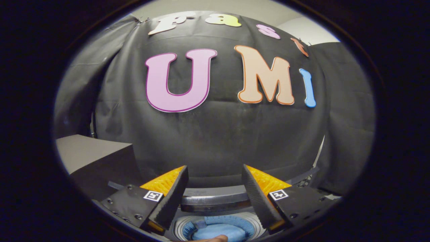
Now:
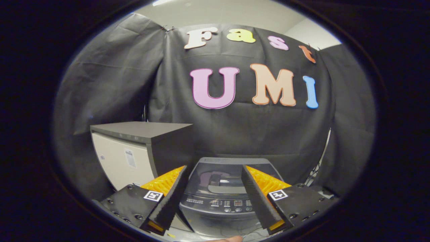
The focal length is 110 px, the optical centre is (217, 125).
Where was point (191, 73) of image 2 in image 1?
[147, 61]
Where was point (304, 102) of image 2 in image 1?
[303, 100]
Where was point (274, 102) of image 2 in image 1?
[270, 99]
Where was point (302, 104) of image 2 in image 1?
[300, 102]
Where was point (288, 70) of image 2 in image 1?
[283, 59]
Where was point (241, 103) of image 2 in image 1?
[219, 102]
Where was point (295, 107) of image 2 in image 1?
[293, 107]
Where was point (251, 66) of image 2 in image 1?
[235, 47]
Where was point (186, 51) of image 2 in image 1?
[149, 37]
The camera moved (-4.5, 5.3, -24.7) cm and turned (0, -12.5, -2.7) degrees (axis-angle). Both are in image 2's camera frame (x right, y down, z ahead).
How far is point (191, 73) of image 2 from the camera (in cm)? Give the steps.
Same point in image 1: (147, 61)
Lens distortion: too large to triangulate
Depth by eye ≈ 65.3 cm
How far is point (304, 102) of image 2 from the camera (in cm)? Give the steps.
Same point in image 1: (303, 100)
Lens distortion: too large to triangulate
Depth by eye ≈ 60.9 cm
